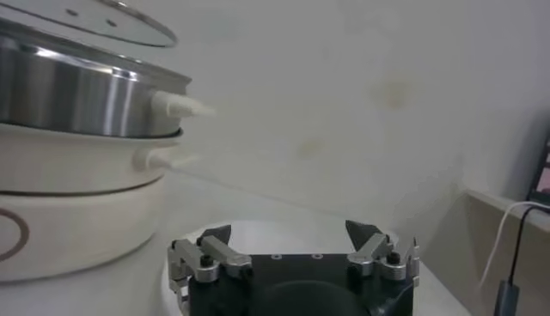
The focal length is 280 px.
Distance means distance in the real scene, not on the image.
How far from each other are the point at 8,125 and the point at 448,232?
2.731 feet

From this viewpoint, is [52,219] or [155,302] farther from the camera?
[155,302]

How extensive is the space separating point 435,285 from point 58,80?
0.57 metres

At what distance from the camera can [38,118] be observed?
21.9 centimetres

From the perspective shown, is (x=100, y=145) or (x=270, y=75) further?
(x=270, y=75)

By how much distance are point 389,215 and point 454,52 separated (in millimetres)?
406

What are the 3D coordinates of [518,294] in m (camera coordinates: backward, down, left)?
(-0.524, 0.246, -0.451)

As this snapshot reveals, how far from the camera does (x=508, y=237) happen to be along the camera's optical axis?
0.55m

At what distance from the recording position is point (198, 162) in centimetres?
68.8

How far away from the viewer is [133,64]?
260 millimetres

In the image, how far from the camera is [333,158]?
0.68m

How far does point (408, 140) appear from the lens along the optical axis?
67.4cm

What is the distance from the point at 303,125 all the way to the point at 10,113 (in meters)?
0.53

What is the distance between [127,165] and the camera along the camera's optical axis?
28.3 centimetres

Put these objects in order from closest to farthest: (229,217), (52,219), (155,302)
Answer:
(52,219) < (155,302) < (229,217)

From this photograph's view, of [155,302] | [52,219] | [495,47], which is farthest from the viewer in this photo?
[495,47]

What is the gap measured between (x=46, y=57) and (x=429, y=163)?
723 mm

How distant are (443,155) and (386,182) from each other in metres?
0.15

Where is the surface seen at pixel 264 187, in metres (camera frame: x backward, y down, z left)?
(-0.694, 0.060, 0.032)

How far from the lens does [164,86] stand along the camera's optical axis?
29.7cm

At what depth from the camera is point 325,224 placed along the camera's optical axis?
607 mm

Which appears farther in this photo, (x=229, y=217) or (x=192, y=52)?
(x=192, y=52)

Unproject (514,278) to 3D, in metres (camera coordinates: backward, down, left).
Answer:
(-0.526, 0.217, -0.445)
